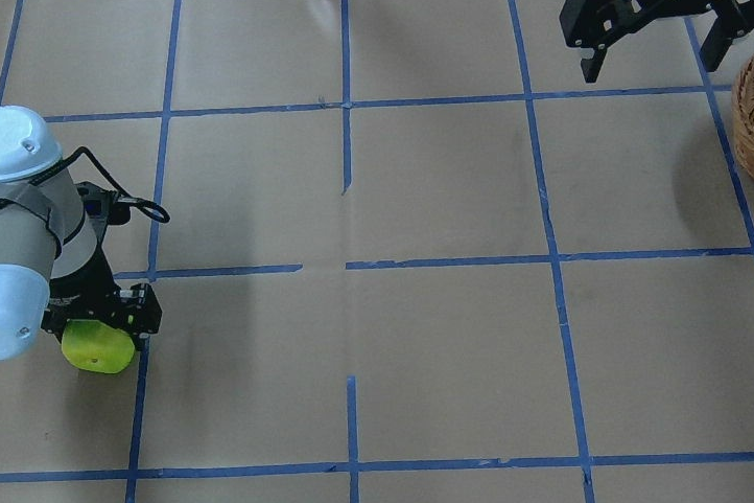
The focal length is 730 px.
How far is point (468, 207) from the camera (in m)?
0.905
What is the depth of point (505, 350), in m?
0.830
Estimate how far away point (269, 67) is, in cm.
101.2
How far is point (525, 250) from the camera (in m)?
0.877
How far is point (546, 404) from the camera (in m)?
0.802
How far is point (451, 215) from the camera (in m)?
0.903
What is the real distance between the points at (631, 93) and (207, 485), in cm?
72.4
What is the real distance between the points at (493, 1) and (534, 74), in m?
0.138
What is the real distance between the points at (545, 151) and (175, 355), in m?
0.529
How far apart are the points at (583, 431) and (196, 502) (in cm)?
42.2
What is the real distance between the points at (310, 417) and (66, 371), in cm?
29.0
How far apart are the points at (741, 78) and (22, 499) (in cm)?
96.8
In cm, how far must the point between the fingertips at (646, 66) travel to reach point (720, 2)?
8.5
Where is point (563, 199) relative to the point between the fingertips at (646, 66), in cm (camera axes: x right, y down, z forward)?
4.2, 6.7, 33.8
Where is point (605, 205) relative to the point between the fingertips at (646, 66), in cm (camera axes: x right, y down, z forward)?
9.2, 7.5, 33.5
